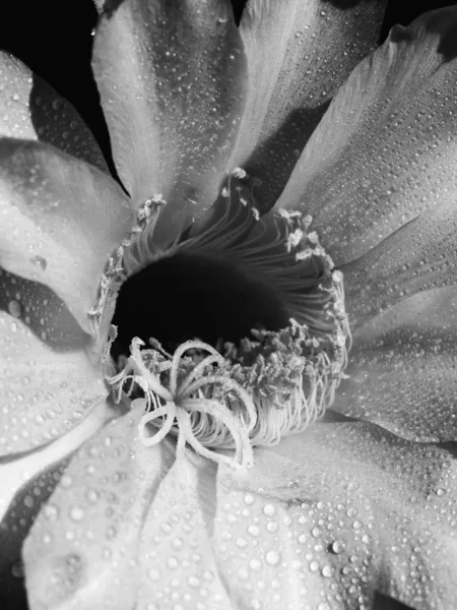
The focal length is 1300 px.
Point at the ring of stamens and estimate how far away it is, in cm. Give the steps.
Position in the image: (253, 366)
Opposite edges: (208, 458), (245, 173)
Span in pixels = √((245 − 208)² + (458 − 173)²) = 287 px
Actual span ≈ 4.4 cm
Distance from the camera = focal length × actual span ÷ span in pixels = 1300 × 4.4 ÷ 287 = 19.9 cm
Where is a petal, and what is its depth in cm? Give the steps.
Position in the image: (95, 523)
Opposite edges: (59, 608), (142, 407)
Span in pixels = √((142 − 59)² + (608 − 407)²) = 217 px
Actual span ≈ 2.7 cm
Distance from the camera = focal length × actual span ÷ span in pixels = 1300 × 2.7 ÷ 217 = 16.2 cm
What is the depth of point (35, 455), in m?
0.17
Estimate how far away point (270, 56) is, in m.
0.18
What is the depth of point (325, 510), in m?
0.18
